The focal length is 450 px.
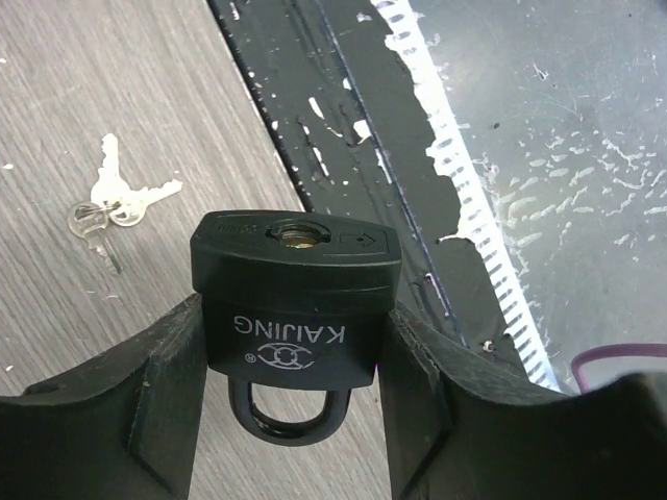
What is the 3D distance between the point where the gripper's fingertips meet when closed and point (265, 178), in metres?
0.128

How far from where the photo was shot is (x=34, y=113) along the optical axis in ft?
0.671

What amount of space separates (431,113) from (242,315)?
0.779ft

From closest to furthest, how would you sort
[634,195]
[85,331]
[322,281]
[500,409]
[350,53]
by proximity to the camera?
1. [500,409]
2. [322,281]
3. [85,331]
4. [350,53]
5. [634,195]

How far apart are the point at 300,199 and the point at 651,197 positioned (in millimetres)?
342

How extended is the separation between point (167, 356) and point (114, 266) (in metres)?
0.148

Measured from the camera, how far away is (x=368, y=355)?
0.130 metres

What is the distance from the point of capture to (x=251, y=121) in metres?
0.255

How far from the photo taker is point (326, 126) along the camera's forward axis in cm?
27.7

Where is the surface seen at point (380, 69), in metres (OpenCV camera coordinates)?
(0.030, -0.116, 0.292)

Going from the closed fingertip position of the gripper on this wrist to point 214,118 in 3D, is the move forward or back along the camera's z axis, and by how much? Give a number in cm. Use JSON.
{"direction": "forward", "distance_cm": 9.7}

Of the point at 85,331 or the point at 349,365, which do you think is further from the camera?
the point at 85,331

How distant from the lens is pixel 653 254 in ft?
1.399

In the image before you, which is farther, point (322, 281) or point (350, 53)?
point (350, 53)

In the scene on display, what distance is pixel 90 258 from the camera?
21.6 cm

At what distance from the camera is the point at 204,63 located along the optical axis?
0.243 meters

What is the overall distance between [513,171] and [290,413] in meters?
0.236

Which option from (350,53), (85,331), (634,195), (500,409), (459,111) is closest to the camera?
(500,409)

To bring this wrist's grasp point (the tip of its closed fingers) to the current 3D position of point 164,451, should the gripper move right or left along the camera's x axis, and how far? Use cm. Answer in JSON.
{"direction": "left", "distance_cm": 2.1}

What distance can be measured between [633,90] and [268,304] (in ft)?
1.422

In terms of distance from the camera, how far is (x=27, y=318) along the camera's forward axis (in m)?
0.203

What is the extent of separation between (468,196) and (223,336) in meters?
0.243

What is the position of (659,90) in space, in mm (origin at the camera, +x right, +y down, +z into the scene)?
(295, -145, 430)

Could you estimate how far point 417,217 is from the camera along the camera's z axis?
30.4 centimetres

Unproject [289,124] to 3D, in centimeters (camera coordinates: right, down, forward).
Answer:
(-2.7, -7.4, 26.6)

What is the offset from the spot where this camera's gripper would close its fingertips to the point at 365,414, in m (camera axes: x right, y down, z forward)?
(0.035, 0.087, 0.143)

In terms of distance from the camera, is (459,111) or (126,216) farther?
(459,111)
